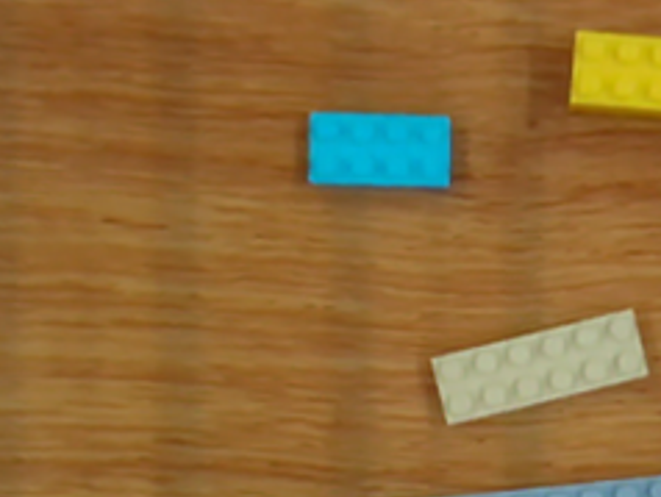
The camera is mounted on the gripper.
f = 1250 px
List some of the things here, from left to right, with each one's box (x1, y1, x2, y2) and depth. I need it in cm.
1. blue lego brick: [308, 111, 453, 189], 28.7 cm
2. small beige lego brick: [430, 311, 647, 425], 28.9 cm

